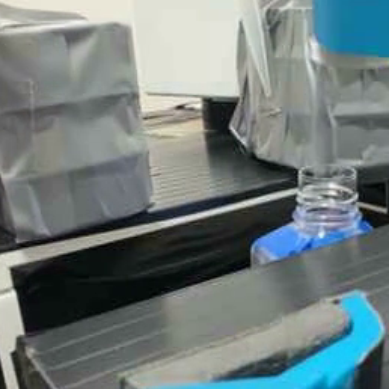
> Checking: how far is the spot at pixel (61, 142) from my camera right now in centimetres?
38.5
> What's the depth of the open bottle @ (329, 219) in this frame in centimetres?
36.2
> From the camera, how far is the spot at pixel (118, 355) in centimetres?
24.3
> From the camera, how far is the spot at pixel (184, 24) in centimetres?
69.1
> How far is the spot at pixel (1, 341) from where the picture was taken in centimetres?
39.2
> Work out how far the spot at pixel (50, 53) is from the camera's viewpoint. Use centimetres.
37.6
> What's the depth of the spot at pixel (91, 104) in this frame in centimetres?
39.1
